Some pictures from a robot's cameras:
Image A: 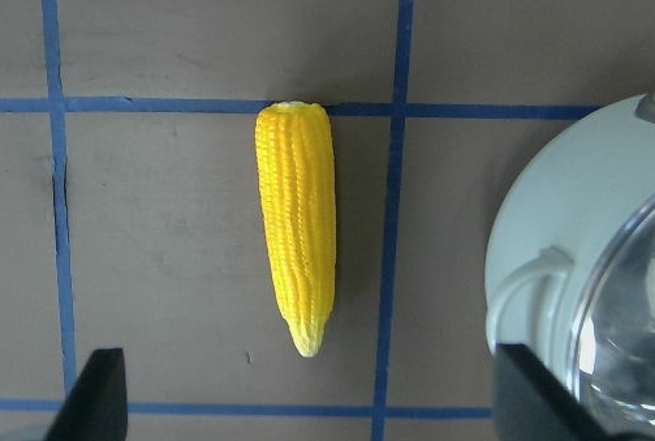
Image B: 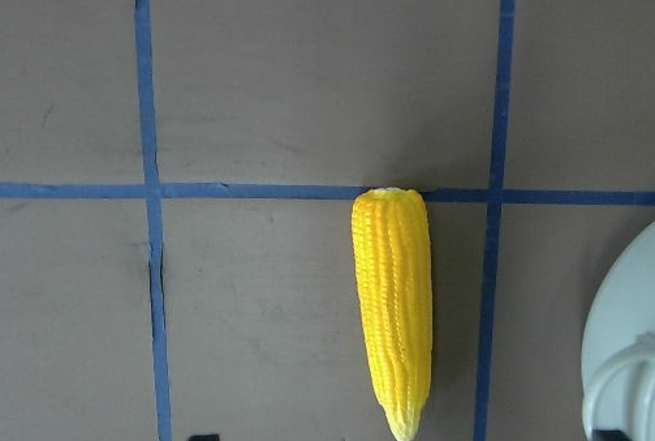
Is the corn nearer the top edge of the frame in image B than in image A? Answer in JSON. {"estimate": "no"}
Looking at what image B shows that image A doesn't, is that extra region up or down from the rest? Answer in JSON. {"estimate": "up"}
